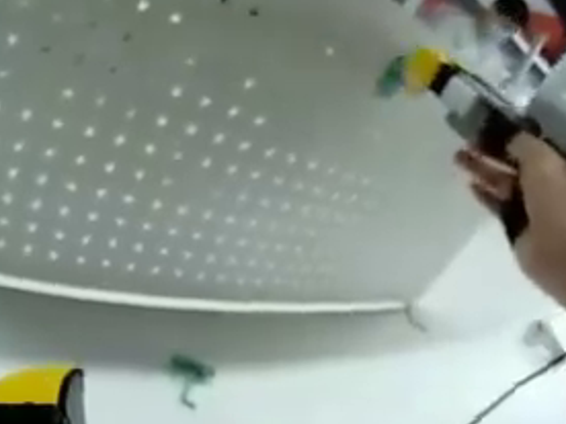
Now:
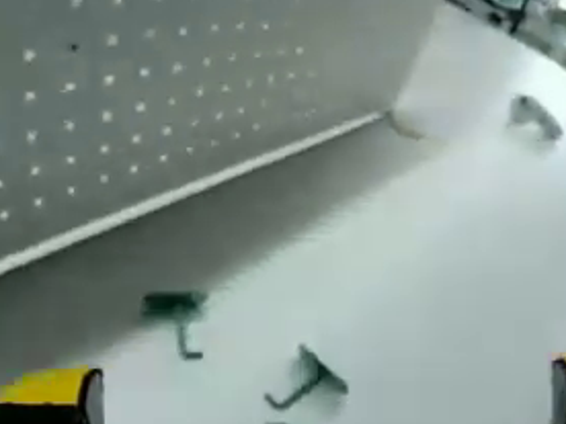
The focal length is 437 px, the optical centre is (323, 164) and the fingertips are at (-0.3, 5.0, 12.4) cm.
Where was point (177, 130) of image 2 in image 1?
[235, 250]
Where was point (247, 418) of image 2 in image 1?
out of view
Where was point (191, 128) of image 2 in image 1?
[246, 253]
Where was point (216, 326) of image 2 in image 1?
[213, 394]
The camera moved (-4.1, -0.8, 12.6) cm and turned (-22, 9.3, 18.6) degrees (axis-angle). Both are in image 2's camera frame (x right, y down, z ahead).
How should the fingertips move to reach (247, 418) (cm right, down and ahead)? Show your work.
Match in image 1: out of view, so can't triangulate
Depth by eye: about 22.6 cm
Right of the camera: about -4.5 cm
Down from the camera: about 15.2 cm
Offset = (right, down, depth) - fingertips = (-4.5, 15.2, 22.6) - (-0.3, 5.0, 12.4) = (-4.2, 10.2, 10.2) cm
Would the fingertips close on that exact spot? no
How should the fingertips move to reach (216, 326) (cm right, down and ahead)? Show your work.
Match in image 1: (213, 394)
Lens distortion: too large to triangulate
Depth by eye: about 27.3 cm
Right of the camera: about -7.2 cm
Down from the camera: about 10.9 cm
Offset = (right, down, depth) - fingertips = (-7.2, 10.9, 27.3) - (-0.3, 5.0, 12.4) = (-6.9, 5.9, 14.9) cm
Would the fingertips close on that exact spot? no
